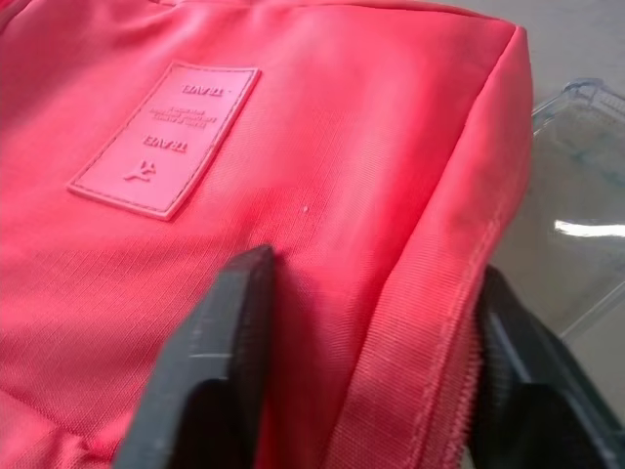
Which is at a greater distance from the camera, the surface at (99, 201) or the surface at (252, 29)? Use a full sentence.
Between the surface at (99, 201) and the surface at (252, 29), the more distant from the lens is the surface at (252, 29).
Is the distance from the camera to the surface at (390, 285) greater than the distance to the surface at (378, 166)?
No.
Looking at this photo, what's the depth of the surface at (156, 223)? Answer in m. Use a full sentence.
The distance from the camera to the surface at (156, 223) is 0.108 m.
What distance separates the surface at (52, 130) from the camera? Answer in m. Use a full sentence.
The depth of the surface at (52, 130) is 0.141 m.
Estimate the true distance between the surface at (252, 29) and the surface at (390, 285). Answer in m. Use a full sentence.
Between the surface at (252, 29) and the surface at (390, 285), the distance is 0.126 m.
What distance separates the surface at (296, 50) from the surface at (378, 166)? Answer in m. Use a full sentence.
The direct distance between the surface at (296, 50) and the surface at (378, 166) works out to 0.066 m.
